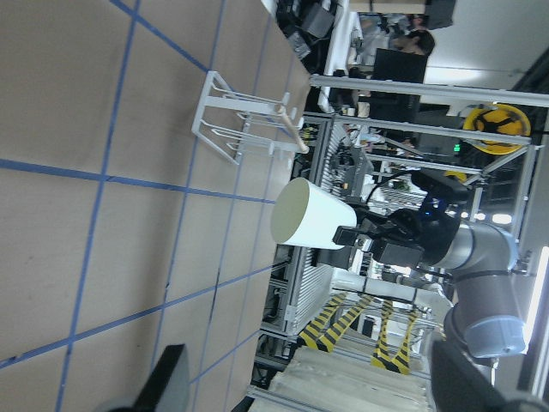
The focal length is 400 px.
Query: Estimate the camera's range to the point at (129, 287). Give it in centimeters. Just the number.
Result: 68.6
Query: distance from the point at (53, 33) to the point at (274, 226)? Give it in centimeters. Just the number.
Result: 34.4
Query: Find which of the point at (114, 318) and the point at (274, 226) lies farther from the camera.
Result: point at (114, 318)
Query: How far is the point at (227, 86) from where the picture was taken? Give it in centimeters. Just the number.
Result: 87.2
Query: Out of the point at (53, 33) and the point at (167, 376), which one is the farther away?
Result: point at (53, 33)
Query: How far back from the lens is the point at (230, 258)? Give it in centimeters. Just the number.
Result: 108.2
